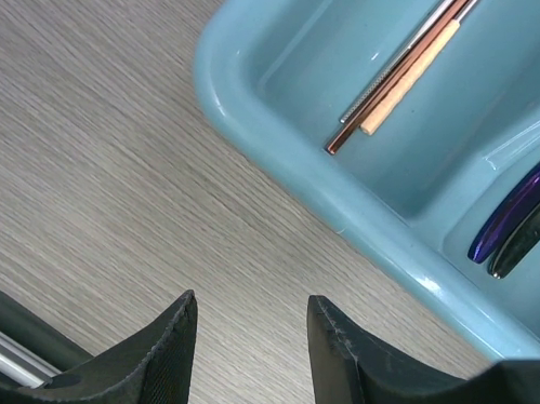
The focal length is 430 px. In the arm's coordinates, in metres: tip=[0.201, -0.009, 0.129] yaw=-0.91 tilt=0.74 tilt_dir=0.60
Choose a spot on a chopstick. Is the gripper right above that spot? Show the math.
Chopstick: at (462, 5)
Spot straight below the gripper: (246, 253)
Offset right in the picture ≈ 0.125 m
Offset up in the picture ≈ 0.145 m
Picture right, in the arm's axes = (cos(yaw), sin(yaw)) = (cos(-0.91), sin(-0.91)) = (0.614, -0.790)
Picture up, in the arm's axes = (-sin(yaw), cos(yaw)) = (0.790, 0.614)
Move = offset right × picture right + offset up × picture up = 0.125 × (0.614, -0.790) + 0.145 × (0.790, 0.614) = (0.191, -0.010) m
Target = tip + move = (0.201, -0.009) + (0.191, -0.010) = (0.392, -0.019) m
Length of the move = √(0.191² + (-0.010)²) = 0.191 m
Lined up (within 0.02 m)? 0.191 ≥ 0.02, so no
